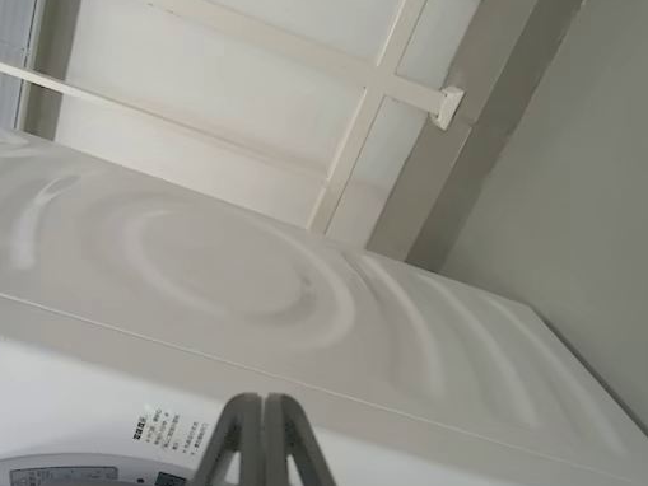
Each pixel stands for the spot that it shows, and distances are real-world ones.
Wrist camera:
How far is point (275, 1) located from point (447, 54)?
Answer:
0.353 m
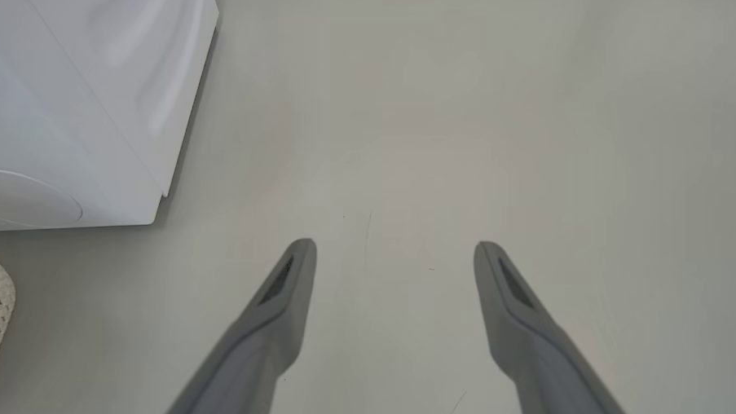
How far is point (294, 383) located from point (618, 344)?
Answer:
0.308 m
